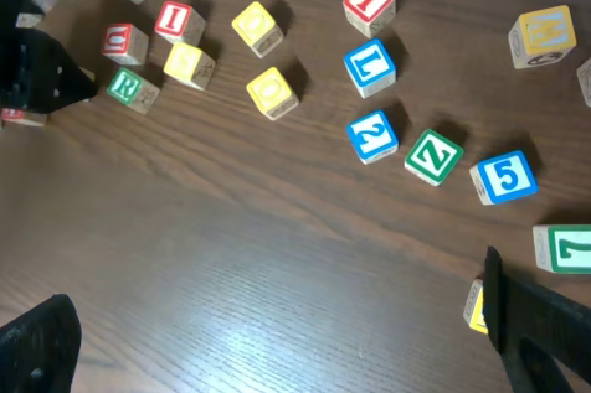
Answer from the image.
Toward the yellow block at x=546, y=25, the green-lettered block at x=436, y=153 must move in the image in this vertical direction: up.
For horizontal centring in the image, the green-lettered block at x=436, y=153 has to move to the left.
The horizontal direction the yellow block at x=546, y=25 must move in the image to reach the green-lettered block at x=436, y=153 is left.
